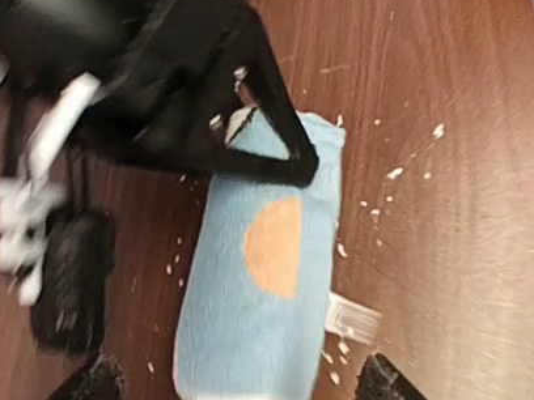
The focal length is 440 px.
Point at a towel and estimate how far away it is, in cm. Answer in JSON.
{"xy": [250, 333], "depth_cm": 16.1}
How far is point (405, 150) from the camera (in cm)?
21.3
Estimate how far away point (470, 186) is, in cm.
19.6
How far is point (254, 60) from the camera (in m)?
0.166
